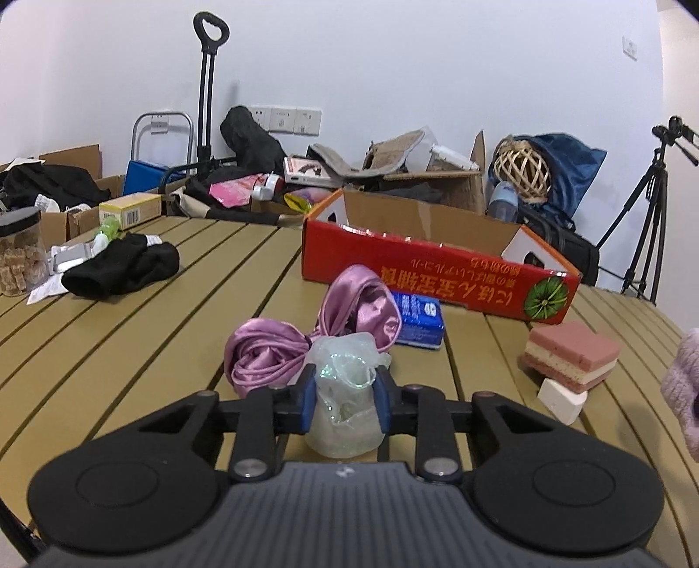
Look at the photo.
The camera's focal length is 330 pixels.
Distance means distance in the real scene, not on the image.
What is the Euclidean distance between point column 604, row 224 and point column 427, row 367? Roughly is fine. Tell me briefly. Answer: I'd say 1303 mm.
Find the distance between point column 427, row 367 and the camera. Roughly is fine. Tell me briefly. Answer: I'd say 263 mm.
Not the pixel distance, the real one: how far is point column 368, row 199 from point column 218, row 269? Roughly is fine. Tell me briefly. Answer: Somewhere around 293 mm.
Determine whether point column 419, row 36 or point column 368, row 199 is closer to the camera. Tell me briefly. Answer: It looks like point column 368, row 199 is nearer.
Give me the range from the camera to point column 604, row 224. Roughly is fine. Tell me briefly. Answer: Point column 604, row 224 sits about 1021 mm away.
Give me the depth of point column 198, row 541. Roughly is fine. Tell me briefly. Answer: Looks like 37 mm.
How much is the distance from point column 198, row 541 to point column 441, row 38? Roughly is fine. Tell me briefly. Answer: About 1241 mm, straight-line.
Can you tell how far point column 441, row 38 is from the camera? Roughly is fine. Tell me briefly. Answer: 823 mm, roughly.
